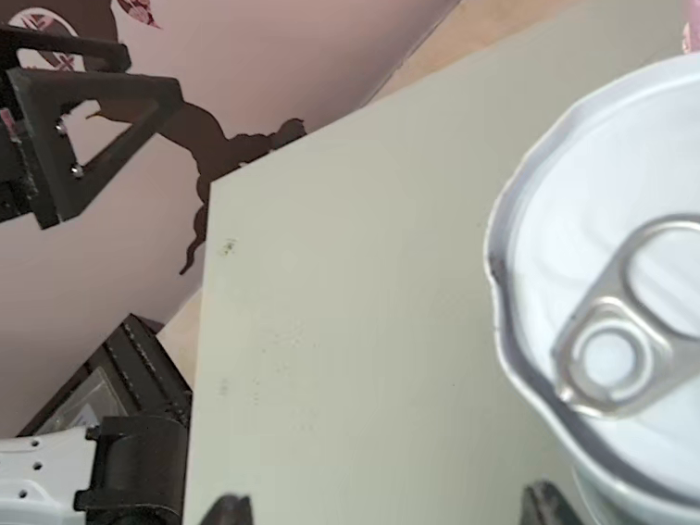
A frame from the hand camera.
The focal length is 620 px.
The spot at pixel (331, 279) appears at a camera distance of 21 centimeters.
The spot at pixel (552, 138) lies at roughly 11 centimeters from the camera.
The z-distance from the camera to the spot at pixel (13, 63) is 35 centimeters.
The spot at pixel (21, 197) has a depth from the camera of 31 centimeters.
